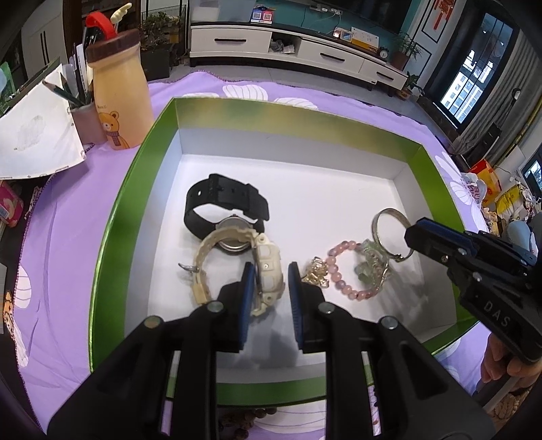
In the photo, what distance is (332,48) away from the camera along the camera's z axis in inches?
48.79

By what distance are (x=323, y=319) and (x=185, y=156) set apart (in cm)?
20.2

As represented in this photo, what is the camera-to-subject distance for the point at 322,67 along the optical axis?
1411 millimetres

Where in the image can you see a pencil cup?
[85, 122]

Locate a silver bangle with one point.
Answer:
(389, 210)

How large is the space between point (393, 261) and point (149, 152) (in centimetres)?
24.2

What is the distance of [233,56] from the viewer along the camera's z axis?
125.1cm

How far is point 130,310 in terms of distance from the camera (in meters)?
0.099

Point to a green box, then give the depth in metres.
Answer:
[288,115], 0.172 metres

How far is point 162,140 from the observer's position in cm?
14.5

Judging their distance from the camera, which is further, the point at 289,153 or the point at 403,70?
the point at 403,70

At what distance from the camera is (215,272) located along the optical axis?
15.4 cm

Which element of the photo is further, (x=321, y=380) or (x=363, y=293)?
(x=363, y=293)

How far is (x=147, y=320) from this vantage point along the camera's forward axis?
0.212ft

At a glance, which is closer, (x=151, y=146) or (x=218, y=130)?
(x=151, y=146)

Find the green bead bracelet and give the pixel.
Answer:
(373, 260)

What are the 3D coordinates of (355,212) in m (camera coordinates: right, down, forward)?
(0.090, -0.003, 0.209)

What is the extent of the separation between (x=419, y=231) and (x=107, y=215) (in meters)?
0.268

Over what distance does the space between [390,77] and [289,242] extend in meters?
2.230

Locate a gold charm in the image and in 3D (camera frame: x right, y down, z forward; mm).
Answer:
(316, 271), at (36, 44, 157)

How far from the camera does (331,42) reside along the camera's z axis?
1.186 meters

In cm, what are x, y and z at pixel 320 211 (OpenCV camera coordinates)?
(4.9, -0.4, 20.2)

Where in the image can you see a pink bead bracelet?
(339,271)
